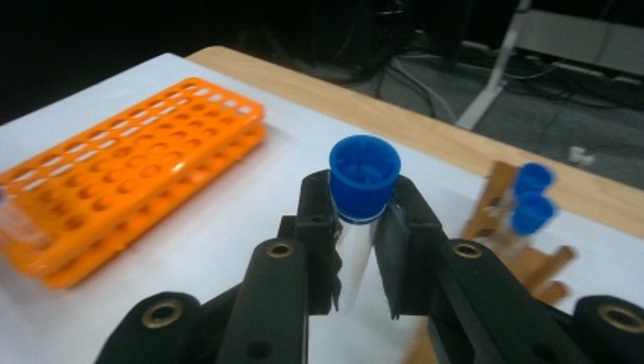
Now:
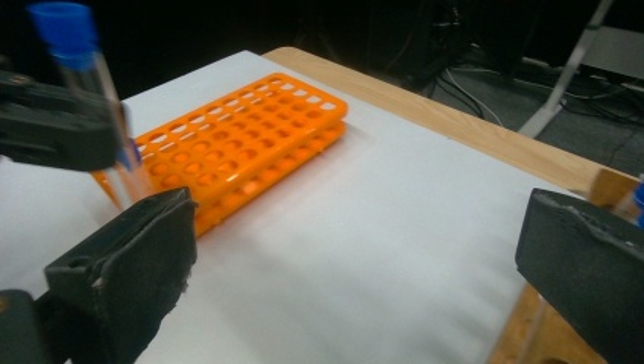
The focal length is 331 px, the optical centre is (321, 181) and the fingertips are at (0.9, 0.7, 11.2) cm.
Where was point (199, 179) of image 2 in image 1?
[97, 203]
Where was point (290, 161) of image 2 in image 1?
[205, 172]
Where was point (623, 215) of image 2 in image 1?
[507, 210]
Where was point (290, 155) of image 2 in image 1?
[205, 165]
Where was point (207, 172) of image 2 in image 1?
[106, 194]
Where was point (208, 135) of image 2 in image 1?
[110, 153]
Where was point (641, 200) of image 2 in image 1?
[518, 195]
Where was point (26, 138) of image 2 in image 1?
out of view
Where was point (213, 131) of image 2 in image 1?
[116, 147]
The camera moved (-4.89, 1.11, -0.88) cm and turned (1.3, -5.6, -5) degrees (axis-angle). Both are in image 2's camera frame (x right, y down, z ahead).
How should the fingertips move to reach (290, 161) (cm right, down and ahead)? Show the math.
Same point in image 1: (205, 172)
Lens distortion: small
Without the rotation = (205, 172) rotated by (-1.3, 5.6, 5) degrees = (241, 171)
Parallax in x = 241 - 290 = -49 px
Pixels from centre = 241 - 321 = -80 px
Depth = (focal length * move right - pixels from centre * move ahead) / parallax = (331 * (-4.89) - (-80) * (-0.88)) / (-49) = (-1618.59 - 70.4) / (-49) = -1688.99 / (-49) = 34.5 cm
Right of the camera = (x - centre x) * depth / focal length = (290 - 321) * 34.5 / 331 = -3.2 cm
Down from the camera = (y - centre y) * depth / focal length = (161 - 181) * 34.5 / 331 = -2.1 cm
Offset = (right, down, depth) - fingertips = (-3.2, -2.1, 34.5) - (0.9, 0.7, 11.2) = (-4.1, -2.8, 23.3) cm
Between the fingers? no
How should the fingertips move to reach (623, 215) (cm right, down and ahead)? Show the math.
Same point in image 1: (507, 210)
Lens distortion: small
Without the rotation = (507, 210) rotated by (-1.3, 5.6, 5) degrees = (549, 238)
Parallax in x = 549 - 623 = -74 px
Pixels from centre = 549 - 321 = 228 px
Depth = (focal length * move right - pixels from centre * move ahead) / parallax = (331 * (-4.89) - 228 * (-0.88)) / (-74) = (-1618.59 - (-200.64)) / (-74) = -1417.95 / (-74) = 19.2 cm
Right of the camera: about 17.7 cm
Down from the camera: about 2.0 cm
Offset = (right, down, depth) - fingertips = (17.7, 2.0, 19.2) - (0.9, 0.7, 11.2) = (16.8, 1.3, 8.0) cm
Between the fingers? no
